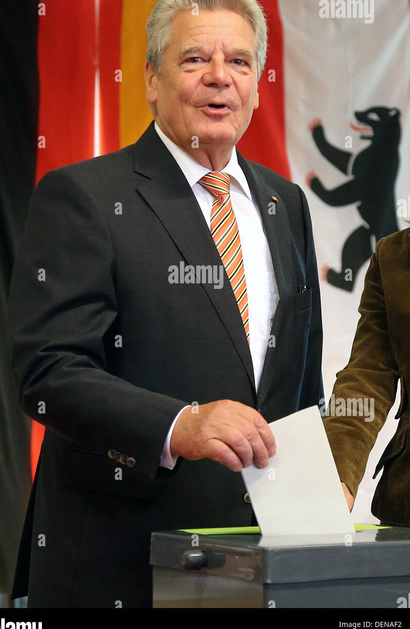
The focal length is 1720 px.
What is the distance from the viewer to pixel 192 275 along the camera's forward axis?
11.9ft

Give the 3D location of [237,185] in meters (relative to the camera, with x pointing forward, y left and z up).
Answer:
(4.18, -0.08, 0.31)

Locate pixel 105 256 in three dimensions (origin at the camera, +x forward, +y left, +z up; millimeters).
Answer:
(3498, 203, 119)

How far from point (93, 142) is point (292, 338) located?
4.10 m

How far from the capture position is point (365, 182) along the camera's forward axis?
8460mm

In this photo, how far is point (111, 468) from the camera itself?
346cm

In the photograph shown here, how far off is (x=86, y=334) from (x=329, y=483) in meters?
0.67

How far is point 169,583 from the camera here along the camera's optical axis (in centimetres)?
273

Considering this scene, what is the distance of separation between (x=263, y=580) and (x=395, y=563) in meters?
0.28

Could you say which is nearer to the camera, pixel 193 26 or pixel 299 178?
pixel 193 26

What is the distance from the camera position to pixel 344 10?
27.7ft

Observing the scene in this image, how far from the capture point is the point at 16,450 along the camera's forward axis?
7591mm

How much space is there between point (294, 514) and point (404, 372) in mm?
1296

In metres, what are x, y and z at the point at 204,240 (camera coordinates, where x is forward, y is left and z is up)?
(3.73, 0.00, 0.16)

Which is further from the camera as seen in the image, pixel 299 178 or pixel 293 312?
pixel 299 178

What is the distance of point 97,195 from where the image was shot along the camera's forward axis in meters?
3.64

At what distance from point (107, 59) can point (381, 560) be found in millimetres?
5552

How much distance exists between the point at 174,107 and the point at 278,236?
41cm

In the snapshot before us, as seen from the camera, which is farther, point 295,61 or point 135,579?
point 295,61

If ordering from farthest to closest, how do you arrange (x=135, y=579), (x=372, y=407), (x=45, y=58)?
(x=45, y=58) > (x=372, y=407) > (x=135, y=579)

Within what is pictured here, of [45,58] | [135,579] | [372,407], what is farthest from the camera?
[45,58]

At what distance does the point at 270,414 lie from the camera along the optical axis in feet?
12.2

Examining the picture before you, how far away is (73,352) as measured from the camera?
3291 millimetres
